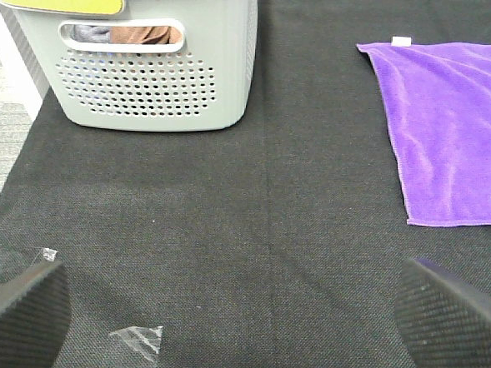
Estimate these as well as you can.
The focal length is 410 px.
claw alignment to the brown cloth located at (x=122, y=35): 10.0 cm to the left, 6.3 cm up
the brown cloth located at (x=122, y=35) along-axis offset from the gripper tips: 31.6 cm
